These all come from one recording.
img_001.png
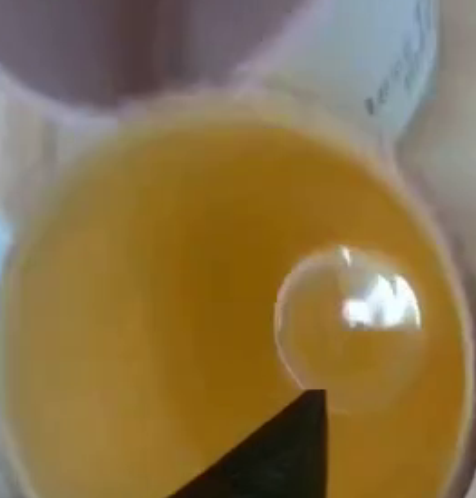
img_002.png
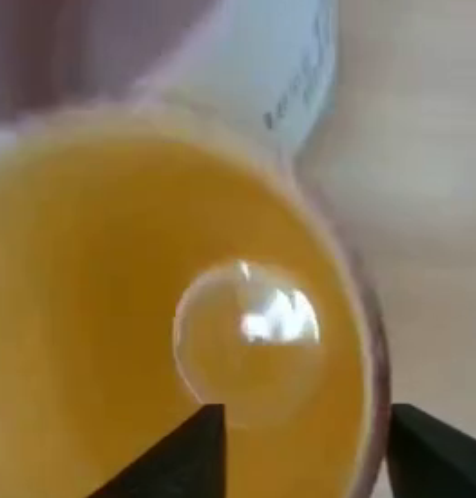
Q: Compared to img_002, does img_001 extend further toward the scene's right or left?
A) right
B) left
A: B
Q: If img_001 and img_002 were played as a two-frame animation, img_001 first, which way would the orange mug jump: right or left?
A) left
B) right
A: A
